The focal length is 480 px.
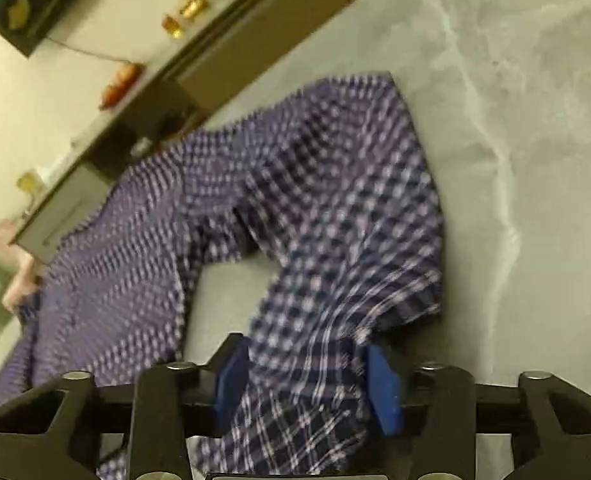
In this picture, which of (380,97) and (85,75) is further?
(85,75)

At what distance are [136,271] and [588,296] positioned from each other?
1.232 feet

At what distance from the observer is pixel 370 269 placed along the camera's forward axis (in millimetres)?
205

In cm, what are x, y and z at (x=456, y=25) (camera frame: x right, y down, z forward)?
(11.3, -15.2, 30.2)

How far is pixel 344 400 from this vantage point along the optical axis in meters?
0.154

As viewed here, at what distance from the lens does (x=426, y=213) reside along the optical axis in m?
0.211

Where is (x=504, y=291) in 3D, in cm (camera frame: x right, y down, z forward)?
(7.7, 1.9, 16.5)

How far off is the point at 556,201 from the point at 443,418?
0.132 metres

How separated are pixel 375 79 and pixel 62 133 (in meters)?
1.952

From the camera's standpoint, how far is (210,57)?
1.376 m

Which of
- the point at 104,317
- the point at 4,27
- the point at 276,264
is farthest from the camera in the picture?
the point at 4,27

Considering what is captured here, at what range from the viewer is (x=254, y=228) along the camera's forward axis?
0.993ft

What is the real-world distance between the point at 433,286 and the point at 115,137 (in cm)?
181.1

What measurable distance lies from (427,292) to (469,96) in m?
0.130

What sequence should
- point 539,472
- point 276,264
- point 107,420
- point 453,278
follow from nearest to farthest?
point 539,472 → point 107,420 → point 453,278 → point 276,264

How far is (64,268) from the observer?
0.591 metres

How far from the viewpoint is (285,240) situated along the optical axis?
0.286 meters

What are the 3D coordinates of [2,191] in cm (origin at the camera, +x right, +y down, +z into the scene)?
(-145.8, -24.6, 206.0)

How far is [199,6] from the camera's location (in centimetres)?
155.6

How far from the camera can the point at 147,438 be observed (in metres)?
0.067

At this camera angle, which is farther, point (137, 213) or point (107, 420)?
point (137, 213)

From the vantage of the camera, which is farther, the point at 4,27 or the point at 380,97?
the point at 4,27

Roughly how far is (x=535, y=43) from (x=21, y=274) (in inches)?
95.33
